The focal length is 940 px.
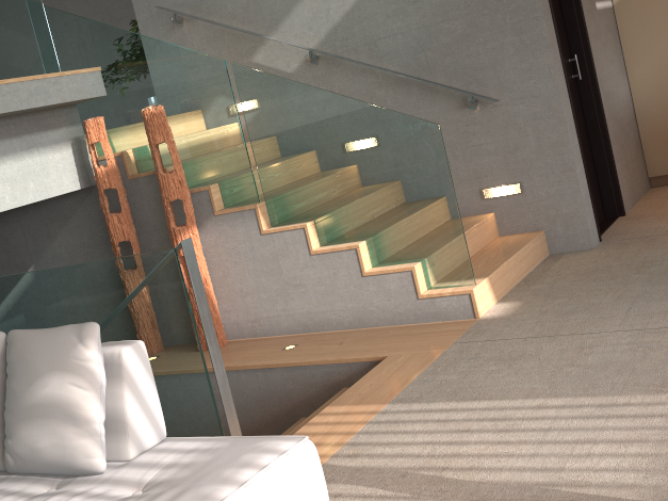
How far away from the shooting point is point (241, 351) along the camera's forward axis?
5907mm

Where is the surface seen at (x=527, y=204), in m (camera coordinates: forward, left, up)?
(6.56, -1.33, 0.32)

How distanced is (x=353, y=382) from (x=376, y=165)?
127 centimetres

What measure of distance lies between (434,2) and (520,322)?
2.52m

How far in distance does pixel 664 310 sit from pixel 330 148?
2079 millimetres

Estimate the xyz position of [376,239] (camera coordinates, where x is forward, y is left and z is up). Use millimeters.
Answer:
(5658, -253, 69)

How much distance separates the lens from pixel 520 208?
659 centimetres

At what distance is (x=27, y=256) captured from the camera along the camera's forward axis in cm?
700

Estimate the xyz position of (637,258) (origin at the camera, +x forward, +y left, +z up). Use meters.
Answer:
(5.89, -1.86, -0.04)

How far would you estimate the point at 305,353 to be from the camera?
5508 mm

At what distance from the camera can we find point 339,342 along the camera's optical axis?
556 cm

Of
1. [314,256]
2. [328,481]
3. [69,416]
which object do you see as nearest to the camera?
[69,416]

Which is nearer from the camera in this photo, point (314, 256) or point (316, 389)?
point (316, 389)

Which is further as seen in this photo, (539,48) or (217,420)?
(539,48)

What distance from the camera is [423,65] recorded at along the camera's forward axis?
665 centimetres

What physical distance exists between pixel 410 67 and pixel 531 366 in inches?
117

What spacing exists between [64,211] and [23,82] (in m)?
1.31

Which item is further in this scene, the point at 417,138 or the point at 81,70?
the point at 81,70

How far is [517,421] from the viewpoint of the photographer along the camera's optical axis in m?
3.78

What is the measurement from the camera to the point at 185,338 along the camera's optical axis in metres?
3.74

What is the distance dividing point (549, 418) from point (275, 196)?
2.68m

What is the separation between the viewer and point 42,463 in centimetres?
316

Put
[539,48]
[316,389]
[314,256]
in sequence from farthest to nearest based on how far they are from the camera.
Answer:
[539,48] → [314,256] → [316,389]
